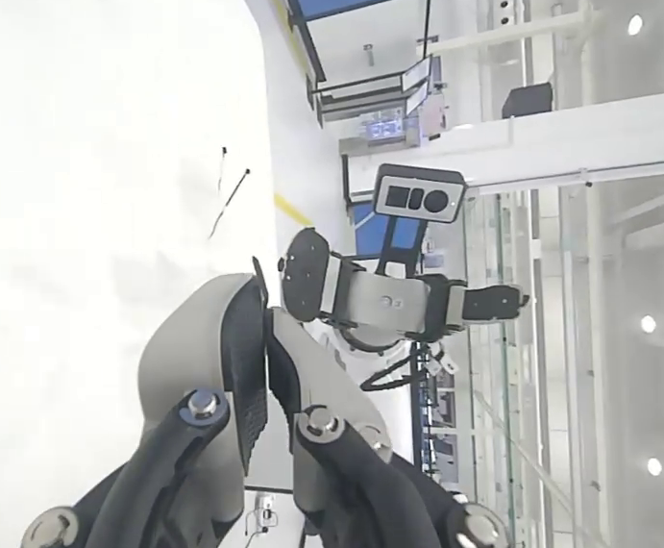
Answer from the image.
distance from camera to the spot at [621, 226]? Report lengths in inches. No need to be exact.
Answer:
169 in
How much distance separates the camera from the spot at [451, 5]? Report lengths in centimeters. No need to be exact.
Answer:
420 cm
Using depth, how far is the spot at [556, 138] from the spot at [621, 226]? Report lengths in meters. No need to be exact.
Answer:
1.73 m
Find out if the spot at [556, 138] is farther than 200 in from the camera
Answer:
Nope
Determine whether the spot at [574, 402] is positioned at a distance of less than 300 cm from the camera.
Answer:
Nope
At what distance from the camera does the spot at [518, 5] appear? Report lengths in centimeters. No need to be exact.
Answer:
419 cm
